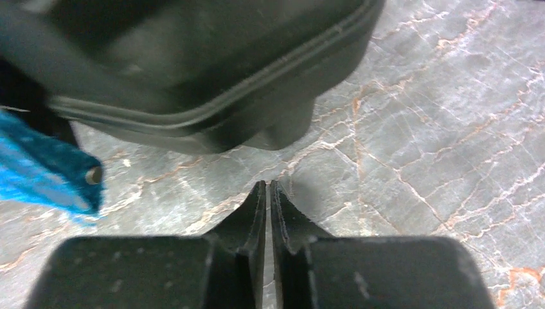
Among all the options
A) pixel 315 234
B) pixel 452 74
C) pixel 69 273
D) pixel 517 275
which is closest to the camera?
pixel 69 273

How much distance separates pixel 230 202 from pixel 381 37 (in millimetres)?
145

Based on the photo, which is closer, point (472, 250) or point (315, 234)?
point (315, 234)

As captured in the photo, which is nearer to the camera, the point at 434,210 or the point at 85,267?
the point at 85,267

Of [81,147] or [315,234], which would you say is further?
[81,147]

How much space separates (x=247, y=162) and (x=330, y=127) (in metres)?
0.055

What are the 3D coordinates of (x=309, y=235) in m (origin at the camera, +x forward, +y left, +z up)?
(0.078, -0.011, -0.022)

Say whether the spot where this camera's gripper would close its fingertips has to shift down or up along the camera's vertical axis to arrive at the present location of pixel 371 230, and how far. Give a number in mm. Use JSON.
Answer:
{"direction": "down", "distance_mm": 23}

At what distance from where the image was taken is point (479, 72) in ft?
0.552

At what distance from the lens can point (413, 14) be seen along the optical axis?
0.185 metres

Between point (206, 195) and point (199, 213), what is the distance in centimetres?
1.1

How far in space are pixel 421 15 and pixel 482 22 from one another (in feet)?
0.123

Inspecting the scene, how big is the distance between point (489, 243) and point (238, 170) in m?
0.140

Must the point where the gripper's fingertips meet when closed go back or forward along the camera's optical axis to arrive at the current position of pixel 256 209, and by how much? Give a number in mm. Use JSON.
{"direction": "back", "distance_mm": 47}

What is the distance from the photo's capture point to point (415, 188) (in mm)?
153

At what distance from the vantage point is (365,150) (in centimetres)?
16.3

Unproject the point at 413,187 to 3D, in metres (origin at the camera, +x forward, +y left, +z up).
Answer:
(0.154, -0.079, -0.018)

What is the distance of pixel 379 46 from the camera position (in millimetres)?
181

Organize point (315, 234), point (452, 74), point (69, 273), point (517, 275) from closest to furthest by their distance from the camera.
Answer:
point (69, 273) → point (315, 234) → point (517, 275) → point (452, 74)

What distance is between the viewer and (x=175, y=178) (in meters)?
0.173

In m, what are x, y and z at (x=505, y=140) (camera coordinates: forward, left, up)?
(0.155, -0.132, 0.009)

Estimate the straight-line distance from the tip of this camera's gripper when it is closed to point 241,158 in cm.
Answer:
3.2

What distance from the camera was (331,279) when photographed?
0.100 feet

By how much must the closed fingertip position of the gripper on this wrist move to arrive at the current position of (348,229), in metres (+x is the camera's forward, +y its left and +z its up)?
(0.002, -0.043, -0.023)

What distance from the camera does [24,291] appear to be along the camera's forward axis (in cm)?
16.4

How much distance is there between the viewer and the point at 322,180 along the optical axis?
0.528 feet

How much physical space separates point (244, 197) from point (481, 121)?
0.144 metres
